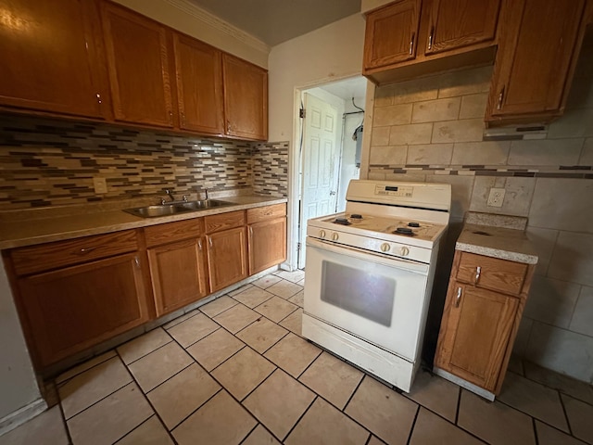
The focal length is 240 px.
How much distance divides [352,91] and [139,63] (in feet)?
7.89

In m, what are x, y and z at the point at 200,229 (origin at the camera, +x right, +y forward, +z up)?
(-0.79, 1.95, -0.06)

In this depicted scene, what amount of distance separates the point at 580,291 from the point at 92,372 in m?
2.97

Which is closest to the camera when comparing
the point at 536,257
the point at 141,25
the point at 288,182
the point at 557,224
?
the point at 536,257

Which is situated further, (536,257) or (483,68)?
(483,68)

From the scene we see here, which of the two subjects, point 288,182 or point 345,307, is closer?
point 345,307

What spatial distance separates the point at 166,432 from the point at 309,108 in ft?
9.28

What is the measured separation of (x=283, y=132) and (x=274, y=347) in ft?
6.88

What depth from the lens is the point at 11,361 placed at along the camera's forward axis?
1104 mm

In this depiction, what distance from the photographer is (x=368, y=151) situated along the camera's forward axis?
1991mm

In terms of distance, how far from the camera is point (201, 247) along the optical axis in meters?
1.98

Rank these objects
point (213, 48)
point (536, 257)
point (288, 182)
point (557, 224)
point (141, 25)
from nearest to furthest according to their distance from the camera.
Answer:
point (536, 257)
point (557, 224)
point (141, 25)
point (213, 48)
point (288, 182)

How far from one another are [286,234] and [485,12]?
2.29 meters

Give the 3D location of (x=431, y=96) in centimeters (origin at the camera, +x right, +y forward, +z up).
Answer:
(95, 167, 89)

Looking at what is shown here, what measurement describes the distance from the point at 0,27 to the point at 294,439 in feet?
8.26

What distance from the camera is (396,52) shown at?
4.80ft

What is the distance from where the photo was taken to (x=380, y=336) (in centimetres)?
136

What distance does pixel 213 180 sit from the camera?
8.60ft

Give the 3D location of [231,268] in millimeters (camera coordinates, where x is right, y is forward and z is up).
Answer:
(-626, 2260, -440)

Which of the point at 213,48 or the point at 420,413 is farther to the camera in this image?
the point at 213,48

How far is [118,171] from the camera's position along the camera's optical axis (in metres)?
1.92

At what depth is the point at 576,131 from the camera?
1.28 metres

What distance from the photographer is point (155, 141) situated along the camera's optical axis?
2.11 meters
